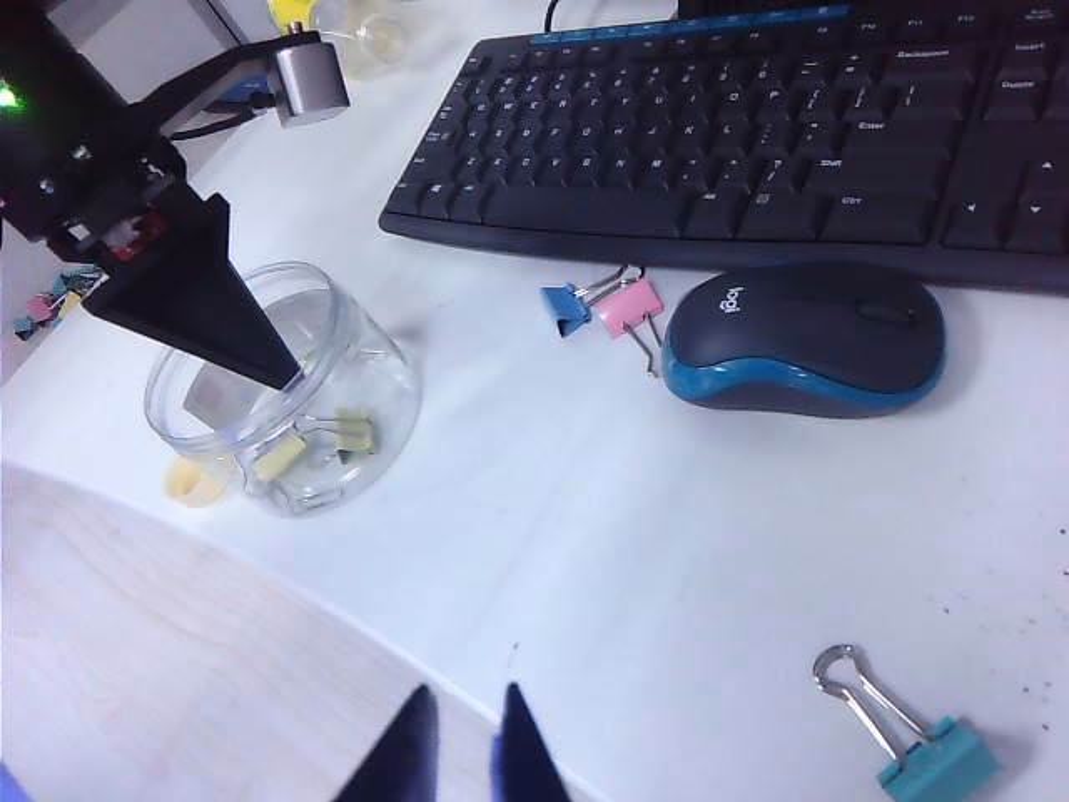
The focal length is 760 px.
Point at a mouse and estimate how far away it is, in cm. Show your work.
Location: (805, 338)
Edges: (803, 264), (803, 415)
Span in pixels = 415 − 264 = 151 px
Real span ≈ 5.4 cm
Distance = focal length × real span ÷ span in pixels = 760 × 5.4 ÷ 151 = 27.2 cm
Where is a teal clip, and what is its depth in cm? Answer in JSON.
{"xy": [944, 766], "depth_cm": 19.1}
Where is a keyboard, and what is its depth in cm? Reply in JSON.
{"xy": [735, 126], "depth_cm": 34.2}
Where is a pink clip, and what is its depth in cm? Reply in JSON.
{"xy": [602, 308], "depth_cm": 34.1}
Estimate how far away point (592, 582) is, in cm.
27.5
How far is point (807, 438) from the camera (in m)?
0.27
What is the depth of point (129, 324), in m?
0.28
